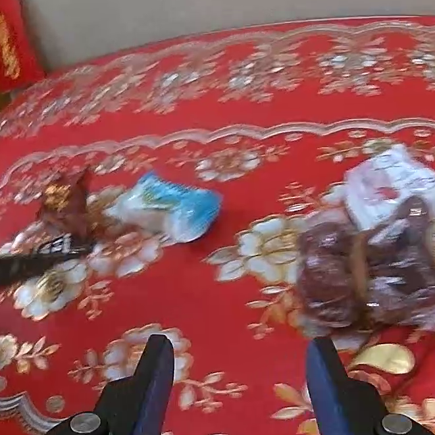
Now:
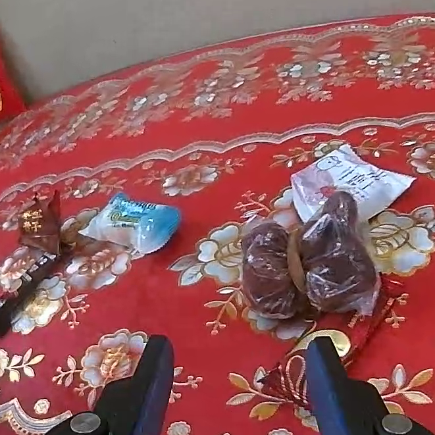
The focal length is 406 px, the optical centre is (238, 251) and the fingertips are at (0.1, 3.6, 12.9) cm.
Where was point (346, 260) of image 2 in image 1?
[417, 271]
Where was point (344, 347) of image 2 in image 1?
[407, 363]
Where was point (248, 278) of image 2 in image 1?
[305, 280]
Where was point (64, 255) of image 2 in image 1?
[88, 236]
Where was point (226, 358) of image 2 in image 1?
[271, 366]
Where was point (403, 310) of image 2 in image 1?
out of view
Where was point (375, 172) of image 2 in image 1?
[434, 177]
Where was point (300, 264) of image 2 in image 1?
[365, 270]
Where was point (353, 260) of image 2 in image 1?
[424, 272]
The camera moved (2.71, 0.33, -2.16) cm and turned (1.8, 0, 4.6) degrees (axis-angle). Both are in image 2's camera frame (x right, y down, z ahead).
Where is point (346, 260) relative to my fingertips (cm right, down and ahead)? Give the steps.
In image 1: (417, 271)
Lens distortion: too large to triangulate
Depth by eye: about 18.0 cm
Right of the camera = (x - centre x) * depth / focal length = (346 - 238) * 18.0 / 406 = 4.8 cm
Down from the camera = (y - centre y) * depth / focal length = (260 - 251) * 18.0 / 406 = 0.4 cm
Offset = (right, down, depth) - fingertips = (4.8, 0.4, 18.0) - (0.1, 3.6, 12.9) = (4.7, -3.2, 5.1) cm
Between the fingers? no
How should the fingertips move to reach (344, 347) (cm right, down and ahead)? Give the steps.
In image 1: (407, 363)
Lens distortion: too large to triangulate
Depth by eye: about 18.0 cm
Right of the camera: about 4.9 cm
Down from the camera: about 4.4 cm
Offset = (right, down, depth) - fingertips = (4.9, 4.4, 18.0) - (0.1, 3.6, 12.9) = (4.8, 0.8, 5.1) cm
Between the fingers? no
